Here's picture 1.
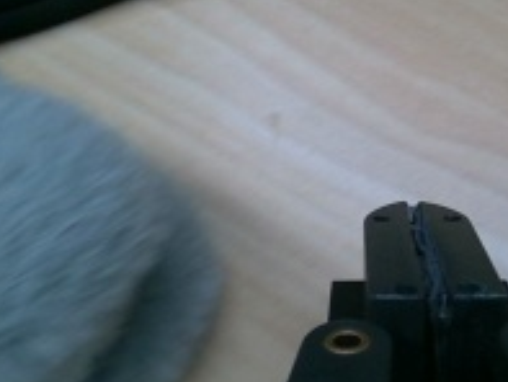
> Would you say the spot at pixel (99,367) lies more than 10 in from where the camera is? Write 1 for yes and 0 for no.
0
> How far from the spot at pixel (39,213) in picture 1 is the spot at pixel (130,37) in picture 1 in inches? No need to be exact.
4
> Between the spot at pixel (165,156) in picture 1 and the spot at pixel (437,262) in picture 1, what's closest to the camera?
spot at pixel (437,262) in picture 1
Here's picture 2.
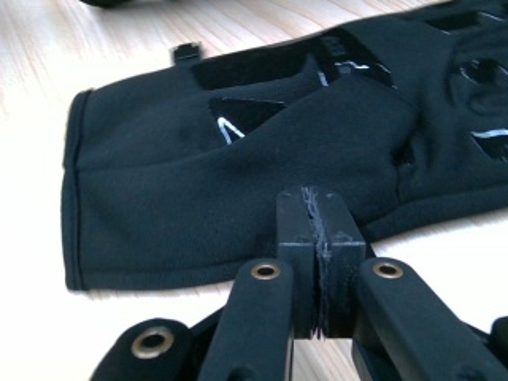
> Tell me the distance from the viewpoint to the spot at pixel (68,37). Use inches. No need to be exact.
7
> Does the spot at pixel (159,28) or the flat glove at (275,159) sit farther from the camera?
spot at pixel (159,28)
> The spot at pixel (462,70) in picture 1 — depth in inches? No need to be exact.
6
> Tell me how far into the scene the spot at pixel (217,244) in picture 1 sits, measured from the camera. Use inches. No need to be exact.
6
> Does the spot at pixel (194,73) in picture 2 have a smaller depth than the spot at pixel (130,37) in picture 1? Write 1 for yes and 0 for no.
1
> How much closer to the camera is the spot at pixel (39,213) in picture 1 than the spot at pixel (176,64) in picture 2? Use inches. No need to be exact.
2
